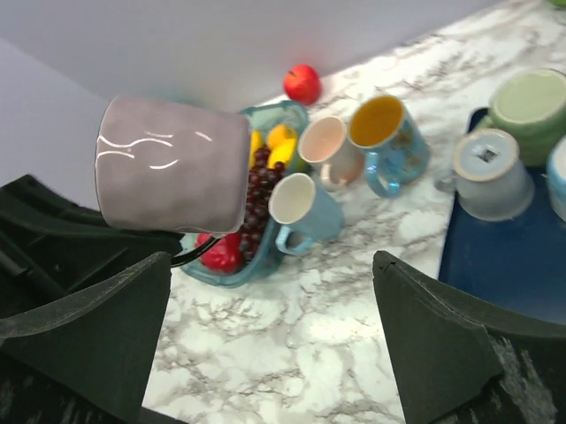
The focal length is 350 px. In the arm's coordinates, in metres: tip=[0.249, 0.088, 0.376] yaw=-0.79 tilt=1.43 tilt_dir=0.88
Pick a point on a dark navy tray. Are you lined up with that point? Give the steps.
Dark navy tray: at (508, 262)
Going straight down, the gripper lands at: (465, 355)
Offset right in the picture ≈ 0.072 m
Offset up in the picture ≈ 0.097 m
Picture right, in the arm's axes = (cos(yaw), sin(yaw)) = (cos(-0.79), sin(-0.79)) = (0.704, -0.710)
Picture up, in the arm's axes = (-sin(yaw), cos(yaw)) = (0.710, 0.704)
Move = offset right × picture right + offset up × picture up = 0.072 × (0.704, -0.710) + 0.097 × (0.710, 0.704) = (0.120, 0.017) m
Goal = tip + move = (0.249, 0.088) + (0.120, 0.017) = (0.369, 0.105) m
Distance to move = √(0.120² + 0.017²) = 0.121 m
Lined up (within 0.02 m)? 0.121 ≥ 0.02, so no
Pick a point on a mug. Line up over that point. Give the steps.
Mug: at (384, 132)
Going straight down, the gripper lands at: (465, 355)
Offset right in the picture ≈ -0.011 m
Offset up in the picture ≈ 0.274 m
Picture right, in the arm's axes = (cos(yaw), sin(yaw)) = (cos(-0.79), sin(-0.79)) = (0.704, -0.710)
Picture up, in the arm's axes = (-sin(yaw), cos(yaw)) = (0.710, 0.704)
Move = offset right × picture right + offset up × picture up = -0.011 × (0.704, -0.710) + 0.274 × (0.710, 0.704) = (0.187, 0.201) m
Goal = tip + move = (0.249, 0.088) + (0.187, 0.201) = (0.436, 0.289) m
Distance to move = √(0.187² + 0.201²) = 0.275 m
Lined up before moving (within 0.02 m)? 0.275 ≥ 0.02, so no
